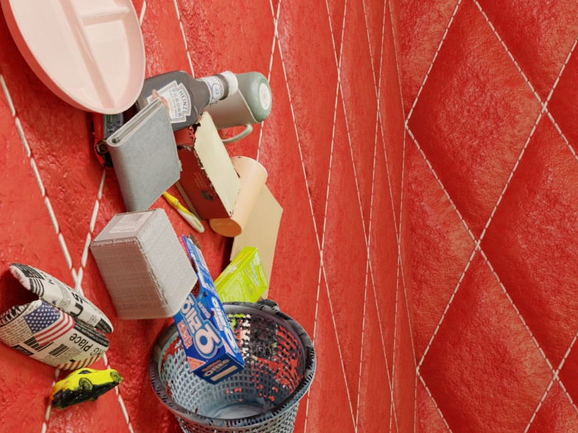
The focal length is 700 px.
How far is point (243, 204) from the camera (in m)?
1.133
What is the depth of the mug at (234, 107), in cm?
113.2
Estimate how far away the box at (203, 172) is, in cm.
106.5
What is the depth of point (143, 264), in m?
0.835
